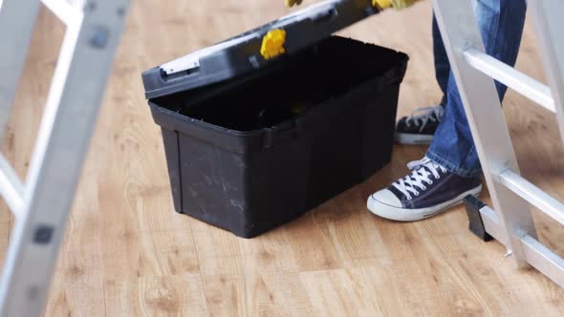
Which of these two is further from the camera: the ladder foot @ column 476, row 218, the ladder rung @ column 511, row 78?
The ladder foot.
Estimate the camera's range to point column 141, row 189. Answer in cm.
341.8 cm.
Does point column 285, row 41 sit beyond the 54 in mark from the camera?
Yes.
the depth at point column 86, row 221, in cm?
328.3 cm.
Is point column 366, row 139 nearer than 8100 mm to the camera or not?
Yes.
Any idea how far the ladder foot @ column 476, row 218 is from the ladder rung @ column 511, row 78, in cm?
57.5 cm.
